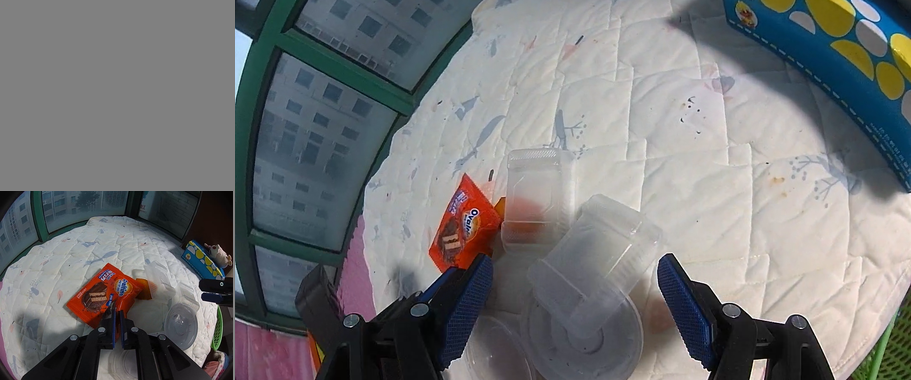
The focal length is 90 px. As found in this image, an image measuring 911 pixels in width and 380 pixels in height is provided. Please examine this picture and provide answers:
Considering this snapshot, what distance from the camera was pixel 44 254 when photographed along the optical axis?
219 millimetres

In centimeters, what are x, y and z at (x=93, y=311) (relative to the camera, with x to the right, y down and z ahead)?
(-3.5, 3.3, 13.0)

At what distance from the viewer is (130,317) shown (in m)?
0.147

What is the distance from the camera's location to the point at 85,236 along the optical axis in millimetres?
283

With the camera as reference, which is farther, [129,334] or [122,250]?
[122,250]

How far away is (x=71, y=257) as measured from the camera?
214 millimetres

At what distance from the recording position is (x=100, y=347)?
0.206 feet

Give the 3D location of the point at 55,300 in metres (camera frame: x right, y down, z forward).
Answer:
(-0.119, 0.022, 0.147)

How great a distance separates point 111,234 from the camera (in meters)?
0.301

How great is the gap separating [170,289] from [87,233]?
347 millimetres

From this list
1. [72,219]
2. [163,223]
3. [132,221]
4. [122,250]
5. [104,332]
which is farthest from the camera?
[163,223]

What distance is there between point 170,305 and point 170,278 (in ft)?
0.259

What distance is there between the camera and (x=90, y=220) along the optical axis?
0.350m

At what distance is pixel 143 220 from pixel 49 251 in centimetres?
66.2

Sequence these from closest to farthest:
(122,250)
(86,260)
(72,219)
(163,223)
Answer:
1. (86,260)
2. (122,250)
3. (72,219)
4. (163,223)

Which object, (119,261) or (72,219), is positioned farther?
(72,219)

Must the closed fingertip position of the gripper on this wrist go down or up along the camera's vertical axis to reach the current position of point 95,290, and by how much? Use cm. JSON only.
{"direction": "up", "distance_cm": 3.4}

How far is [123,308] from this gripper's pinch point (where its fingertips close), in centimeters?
1.3

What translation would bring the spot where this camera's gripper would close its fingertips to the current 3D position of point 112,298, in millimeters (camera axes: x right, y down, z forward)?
(-6, -21, 9)

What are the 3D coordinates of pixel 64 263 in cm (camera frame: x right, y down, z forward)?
(-13.8, -7.0, 20.0)

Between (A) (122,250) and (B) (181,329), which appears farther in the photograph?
(A) (122,250)

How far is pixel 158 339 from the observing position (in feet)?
0.204

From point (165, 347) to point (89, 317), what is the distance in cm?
10.9

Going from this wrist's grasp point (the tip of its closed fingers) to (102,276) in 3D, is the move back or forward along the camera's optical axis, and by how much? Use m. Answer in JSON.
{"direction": "forward", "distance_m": 0.028}

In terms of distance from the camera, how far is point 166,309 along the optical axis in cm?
16.0

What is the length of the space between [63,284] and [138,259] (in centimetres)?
19.4

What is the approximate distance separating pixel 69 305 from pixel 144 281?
138 millimetres
